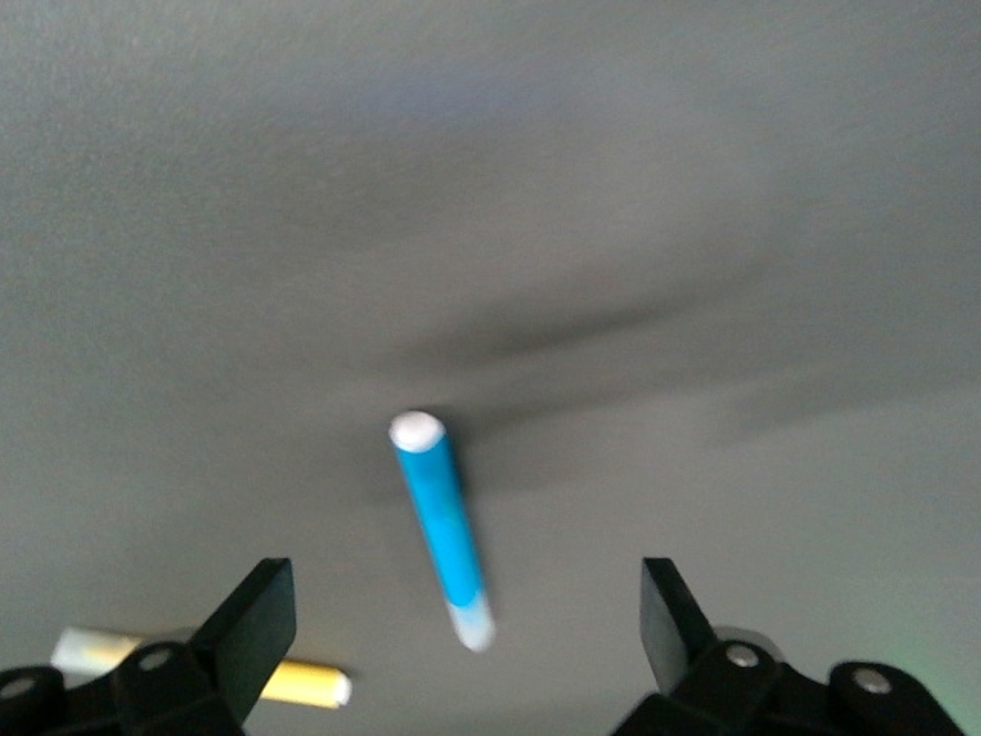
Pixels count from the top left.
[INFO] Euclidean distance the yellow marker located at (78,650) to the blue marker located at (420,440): 0.214 meters
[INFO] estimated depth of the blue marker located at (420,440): 0.185 meters
